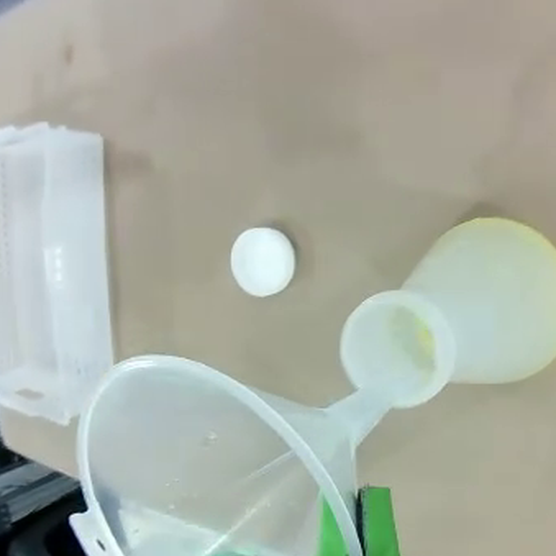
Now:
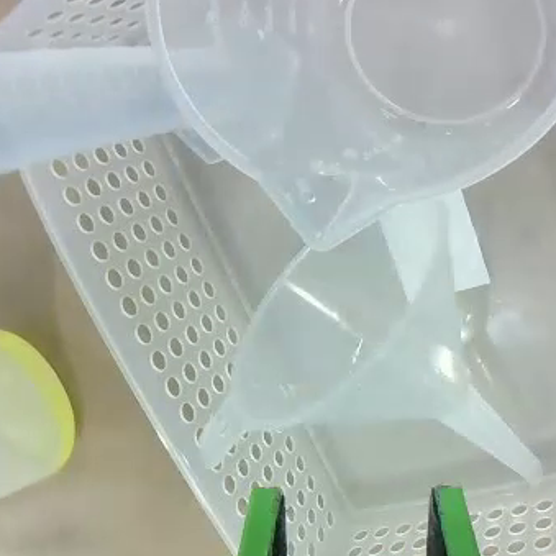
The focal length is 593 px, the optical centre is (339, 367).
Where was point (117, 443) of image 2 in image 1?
out of view
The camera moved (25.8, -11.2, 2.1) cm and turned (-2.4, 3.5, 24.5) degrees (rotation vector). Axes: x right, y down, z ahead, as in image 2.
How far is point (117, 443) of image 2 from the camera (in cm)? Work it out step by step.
Same point in image 1: out of view, so can't triangulate
Depth by eye ≈ 34.8 cm
